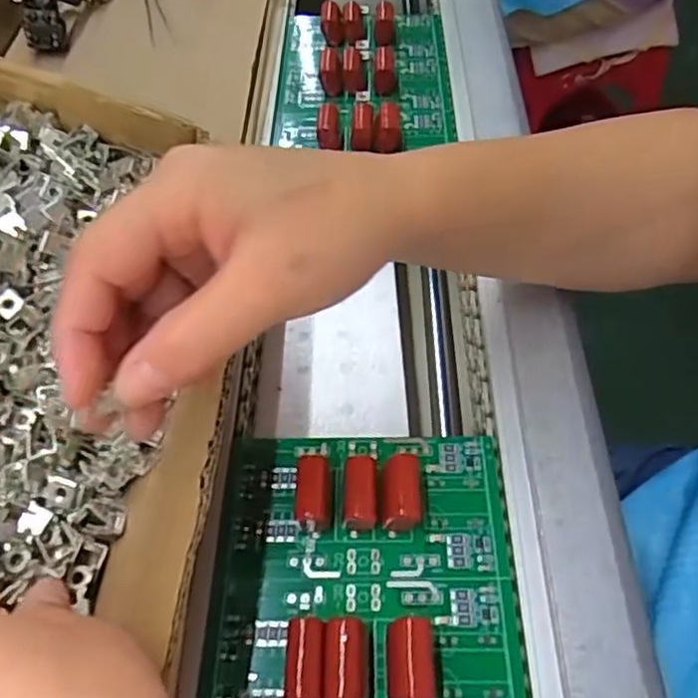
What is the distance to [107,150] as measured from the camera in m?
0.330

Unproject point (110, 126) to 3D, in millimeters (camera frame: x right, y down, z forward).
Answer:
(-125, -116, 327)

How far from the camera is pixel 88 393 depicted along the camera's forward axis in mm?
198

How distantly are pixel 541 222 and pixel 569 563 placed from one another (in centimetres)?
13.9

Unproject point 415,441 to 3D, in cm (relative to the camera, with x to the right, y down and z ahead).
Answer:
(3.2, 4.2, 31.4)

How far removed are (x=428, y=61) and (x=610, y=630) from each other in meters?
0.383

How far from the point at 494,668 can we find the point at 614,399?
321mm

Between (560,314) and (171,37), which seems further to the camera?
(171,37)

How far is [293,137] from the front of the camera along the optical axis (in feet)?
1.413

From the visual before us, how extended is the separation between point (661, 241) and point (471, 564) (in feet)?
0.574

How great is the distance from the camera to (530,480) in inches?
11.58

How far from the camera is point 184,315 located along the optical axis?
0.195 meters

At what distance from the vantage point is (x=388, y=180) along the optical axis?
212mm

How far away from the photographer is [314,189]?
0.660 feet

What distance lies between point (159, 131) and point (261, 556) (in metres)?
0.210

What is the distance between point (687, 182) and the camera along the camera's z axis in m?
0.294

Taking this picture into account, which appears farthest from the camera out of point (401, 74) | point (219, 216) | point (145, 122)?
point (401, 74)

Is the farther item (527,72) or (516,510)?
(527,72)

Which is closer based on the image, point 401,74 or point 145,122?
point 145,122

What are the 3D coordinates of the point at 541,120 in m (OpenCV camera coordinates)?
(0.324, -0.385, 1.038)

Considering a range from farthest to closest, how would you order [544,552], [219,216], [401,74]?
1. [401,74]
2. [544,552]
3. [219,216]

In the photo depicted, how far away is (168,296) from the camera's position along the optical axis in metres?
0.232

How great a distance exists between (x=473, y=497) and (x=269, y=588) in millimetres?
96
